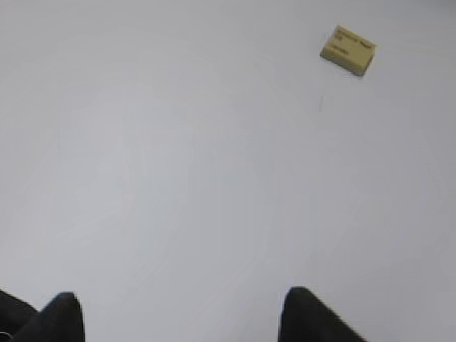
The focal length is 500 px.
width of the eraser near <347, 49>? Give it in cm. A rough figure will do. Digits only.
3

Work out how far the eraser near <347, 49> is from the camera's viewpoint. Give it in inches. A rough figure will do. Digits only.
14

